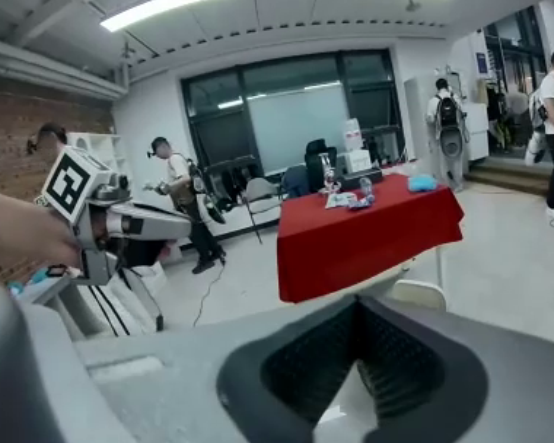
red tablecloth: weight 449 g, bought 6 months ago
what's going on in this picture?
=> a gripper camera looks out over a bright room where a few people are standing around, some wearing backpacks, with a table under a red cloth in the middle.
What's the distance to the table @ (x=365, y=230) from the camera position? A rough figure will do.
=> 0.9 m
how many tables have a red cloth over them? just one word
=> one
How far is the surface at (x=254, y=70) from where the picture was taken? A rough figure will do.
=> 3.2 m
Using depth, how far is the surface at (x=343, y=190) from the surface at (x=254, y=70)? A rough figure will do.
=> 3.1 m
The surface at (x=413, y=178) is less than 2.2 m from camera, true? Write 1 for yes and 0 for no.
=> 1
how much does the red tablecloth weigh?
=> the red tablecloth weighs 449 g.
